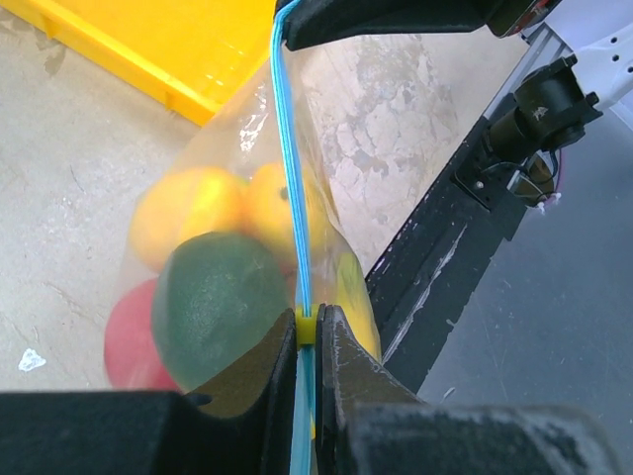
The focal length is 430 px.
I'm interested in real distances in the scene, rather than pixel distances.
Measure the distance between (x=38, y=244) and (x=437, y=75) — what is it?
0.516m

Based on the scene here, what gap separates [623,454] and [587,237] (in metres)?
0.279

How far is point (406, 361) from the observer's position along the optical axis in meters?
0.435

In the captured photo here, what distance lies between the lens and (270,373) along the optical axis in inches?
3.39

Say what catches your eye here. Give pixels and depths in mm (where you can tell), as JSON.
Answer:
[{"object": "teal zipper", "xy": [291, 148]}, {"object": "red apple", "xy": [131, 341]}, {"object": "orange mango", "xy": [185, 203]}, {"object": "dark green avocado", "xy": [214, 308], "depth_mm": 180}]

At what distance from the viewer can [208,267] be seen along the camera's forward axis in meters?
0.191

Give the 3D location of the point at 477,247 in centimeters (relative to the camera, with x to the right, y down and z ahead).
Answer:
(19.6, 1.3, 50.9)

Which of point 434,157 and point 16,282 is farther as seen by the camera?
point 434,157

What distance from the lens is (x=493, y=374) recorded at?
463 millimetres

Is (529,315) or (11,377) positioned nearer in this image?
(11,377)

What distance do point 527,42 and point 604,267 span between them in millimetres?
385

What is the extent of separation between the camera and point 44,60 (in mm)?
418

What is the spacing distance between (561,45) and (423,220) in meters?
0.467

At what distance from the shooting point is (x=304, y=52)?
522 mm

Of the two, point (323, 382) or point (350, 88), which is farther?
point (350, 88)

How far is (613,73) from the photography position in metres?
0.410

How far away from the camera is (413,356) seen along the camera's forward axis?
43.9 cm

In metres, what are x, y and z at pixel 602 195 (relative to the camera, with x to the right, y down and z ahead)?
(0.431, -0.063, 0.614)
